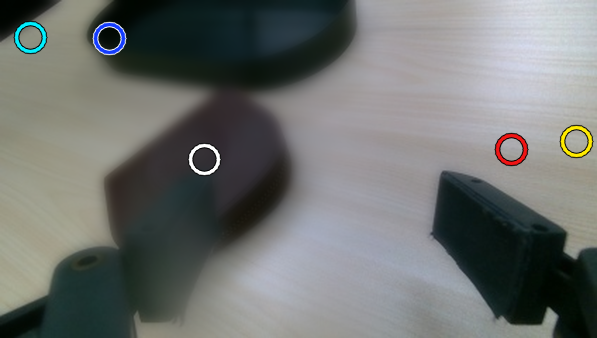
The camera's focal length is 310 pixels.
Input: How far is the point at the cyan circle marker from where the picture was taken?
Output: 17.3 inches.
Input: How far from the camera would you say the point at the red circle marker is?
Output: 6.5 inches.
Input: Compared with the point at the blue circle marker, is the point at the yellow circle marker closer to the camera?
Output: Yes.
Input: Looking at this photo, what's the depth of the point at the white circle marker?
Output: 6.7 inches.
